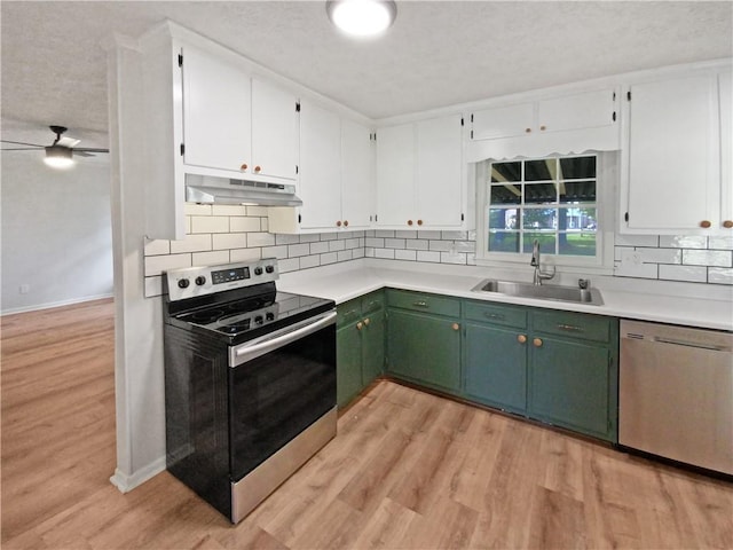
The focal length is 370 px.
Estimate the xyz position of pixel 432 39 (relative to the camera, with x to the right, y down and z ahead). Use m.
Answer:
(0.34, -1.20, 1.89)

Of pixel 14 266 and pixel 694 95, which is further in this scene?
pixel 14 266

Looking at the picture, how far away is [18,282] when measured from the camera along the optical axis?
5730 millimetres

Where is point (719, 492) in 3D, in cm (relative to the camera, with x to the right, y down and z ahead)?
(187, 115, 196)

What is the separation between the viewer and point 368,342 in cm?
295

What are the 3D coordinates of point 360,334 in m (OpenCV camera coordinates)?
(-0.05, 0.45, 2.85)

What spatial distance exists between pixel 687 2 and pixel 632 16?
0.19 metres

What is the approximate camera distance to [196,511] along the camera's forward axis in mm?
1885

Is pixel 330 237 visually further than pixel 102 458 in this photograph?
Yes

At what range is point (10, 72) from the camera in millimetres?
2256

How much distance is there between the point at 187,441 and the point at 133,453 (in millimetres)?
318

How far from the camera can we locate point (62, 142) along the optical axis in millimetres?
4180

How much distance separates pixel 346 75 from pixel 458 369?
7.30ft

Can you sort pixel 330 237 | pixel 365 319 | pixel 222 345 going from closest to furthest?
pixel 222 345 → pixel 365 319 → pixel 330 237

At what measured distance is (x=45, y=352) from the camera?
13.4ft

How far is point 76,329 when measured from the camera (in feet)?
16.2

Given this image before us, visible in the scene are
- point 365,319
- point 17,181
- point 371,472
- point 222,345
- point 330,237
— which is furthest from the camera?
point 17,181

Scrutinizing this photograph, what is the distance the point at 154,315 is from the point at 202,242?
51cm

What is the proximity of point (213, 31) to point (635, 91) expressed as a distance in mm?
2530

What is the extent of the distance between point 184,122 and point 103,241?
626 cm

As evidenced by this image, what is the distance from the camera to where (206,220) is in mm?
2314

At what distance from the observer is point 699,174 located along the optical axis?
7.32 ft

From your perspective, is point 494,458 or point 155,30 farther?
point 494,458
